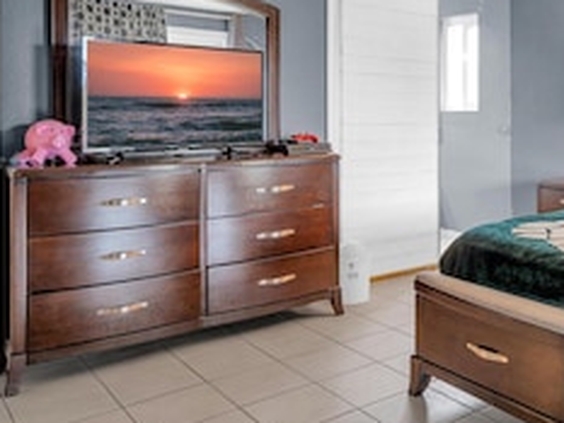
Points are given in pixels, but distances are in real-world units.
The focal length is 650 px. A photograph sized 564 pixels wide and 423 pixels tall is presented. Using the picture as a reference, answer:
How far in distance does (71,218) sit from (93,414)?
866mm

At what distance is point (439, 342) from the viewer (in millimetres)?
2654

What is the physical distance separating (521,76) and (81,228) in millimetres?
3484

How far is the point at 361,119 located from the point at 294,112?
1.92ft

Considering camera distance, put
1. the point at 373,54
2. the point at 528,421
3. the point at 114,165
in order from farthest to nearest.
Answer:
the point at 373,54
the point at 114,165
the point at 528,421

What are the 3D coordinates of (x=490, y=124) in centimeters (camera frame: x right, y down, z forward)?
(183, -76, 553)

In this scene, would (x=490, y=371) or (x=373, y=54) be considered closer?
(x=490, y=371)

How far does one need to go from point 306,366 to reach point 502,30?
3.45 m

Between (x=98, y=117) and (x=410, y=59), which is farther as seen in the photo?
(x=410, y=59)

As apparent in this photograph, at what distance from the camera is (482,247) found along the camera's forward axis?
2524mm

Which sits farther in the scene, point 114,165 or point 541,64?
point 541,64

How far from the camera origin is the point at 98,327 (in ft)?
11.5

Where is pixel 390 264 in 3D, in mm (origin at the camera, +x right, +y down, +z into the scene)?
(837, 397, 4979)

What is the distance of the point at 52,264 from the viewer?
339 cm

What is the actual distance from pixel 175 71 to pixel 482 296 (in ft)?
7.30

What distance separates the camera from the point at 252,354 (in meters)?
3.59

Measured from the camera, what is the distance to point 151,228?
3559 millimetres

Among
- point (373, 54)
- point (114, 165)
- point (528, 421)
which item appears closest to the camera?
point (528, 421)

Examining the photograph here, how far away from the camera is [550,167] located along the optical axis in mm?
4879

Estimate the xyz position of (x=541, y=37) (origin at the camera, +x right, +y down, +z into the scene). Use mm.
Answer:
(2064, -1397, 4860)

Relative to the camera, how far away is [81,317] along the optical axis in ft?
11.4

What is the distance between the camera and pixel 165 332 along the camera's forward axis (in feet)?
11.9

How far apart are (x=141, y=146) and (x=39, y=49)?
0.67 m
